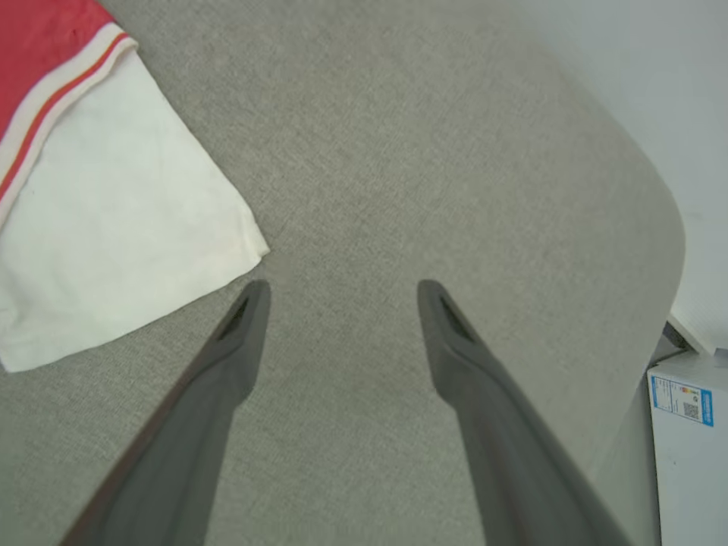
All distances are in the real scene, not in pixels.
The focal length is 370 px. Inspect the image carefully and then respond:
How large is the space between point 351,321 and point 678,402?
874mm

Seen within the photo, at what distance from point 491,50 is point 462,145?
0.266ft

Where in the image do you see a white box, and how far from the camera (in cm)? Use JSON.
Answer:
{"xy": [726, 456], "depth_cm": 68.9}

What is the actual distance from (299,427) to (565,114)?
302mm

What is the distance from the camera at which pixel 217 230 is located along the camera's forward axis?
19.0 centimetres

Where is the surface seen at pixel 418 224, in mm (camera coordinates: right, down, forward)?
(35, -31, 238)

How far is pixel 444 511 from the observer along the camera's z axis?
0.248 meters

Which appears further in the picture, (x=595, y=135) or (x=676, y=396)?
(x=676, y=396)

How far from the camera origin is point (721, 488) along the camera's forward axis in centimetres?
70.1

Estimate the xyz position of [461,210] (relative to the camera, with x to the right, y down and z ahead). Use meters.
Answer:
(0.065, -0.042, 0.250)

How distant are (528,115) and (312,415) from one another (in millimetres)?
259

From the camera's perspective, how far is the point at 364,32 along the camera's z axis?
0.227m

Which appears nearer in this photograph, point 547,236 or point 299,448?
point 299,448

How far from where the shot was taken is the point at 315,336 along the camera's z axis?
0.701ft

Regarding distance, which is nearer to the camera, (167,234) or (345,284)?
(167,234)

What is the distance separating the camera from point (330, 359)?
0.713 ft

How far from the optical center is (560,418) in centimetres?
28.7

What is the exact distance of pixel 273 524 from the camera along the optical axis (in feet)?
0.682
